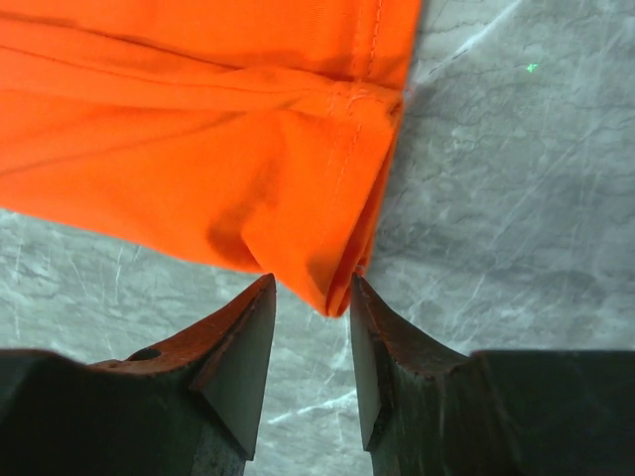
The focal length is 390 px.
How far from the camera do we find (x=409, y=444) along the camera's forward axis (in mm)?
59

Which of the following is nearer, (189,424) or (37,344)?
(189,424)

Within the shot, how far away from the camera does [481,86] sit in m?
0.127

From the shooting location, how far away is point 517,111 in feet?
0.416

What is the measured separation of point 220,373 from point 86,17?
0.150 meters

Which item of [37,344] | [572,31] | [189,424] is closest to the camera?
[189,424]

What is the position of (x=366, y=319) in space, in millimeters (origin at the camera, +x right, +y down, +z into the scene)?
(10, 21, 99)

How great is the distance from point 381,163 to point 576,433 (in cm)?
11.1

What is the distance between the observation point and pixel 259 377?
11.7 cm

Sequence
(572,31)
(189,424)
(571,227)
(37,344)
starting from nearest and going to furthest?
(189,424)
(572,31)
(571,227)
(37,344)

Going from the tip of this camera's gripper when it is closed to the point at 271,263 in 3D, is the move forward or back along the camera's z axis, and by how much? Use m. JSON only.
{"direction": "forward", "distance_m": 0.020}

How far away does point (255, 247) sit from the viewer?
0.172 m

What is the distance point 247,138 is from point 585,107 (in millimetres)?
116

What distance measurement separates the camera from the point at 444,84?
129 mm

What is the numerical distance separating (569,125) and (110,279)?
0.244 meters

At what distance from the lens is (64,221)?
0.674ft

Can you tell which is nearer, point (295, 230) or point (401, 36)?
point (401, 36)

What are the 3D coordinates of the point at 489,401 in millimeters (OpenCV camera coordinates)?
(14, 14, 32)

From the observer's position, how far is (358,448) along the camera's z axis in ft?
0.808

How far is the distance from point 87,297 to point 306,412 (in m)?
0.159

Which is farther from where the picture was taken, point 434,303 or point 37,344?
point 37,344

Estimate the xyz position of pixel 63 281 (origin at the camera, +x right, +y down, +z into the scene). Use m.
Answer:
(-0.169, 0.029, 0.250)

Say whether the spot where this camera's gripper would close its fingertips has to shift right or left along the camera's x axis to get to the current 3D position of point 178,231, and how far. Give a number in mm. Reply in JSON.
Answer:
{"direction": "left", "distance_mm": 61}

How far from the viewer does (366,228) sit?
0.493ft

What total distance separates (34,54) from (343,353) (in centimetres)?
19.2

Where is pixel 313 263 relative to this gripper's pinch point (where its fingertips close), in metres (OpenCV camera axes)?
(0.000, -0.008, 0.007)

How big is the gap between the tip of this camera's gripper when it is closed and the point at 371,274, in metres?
0.038
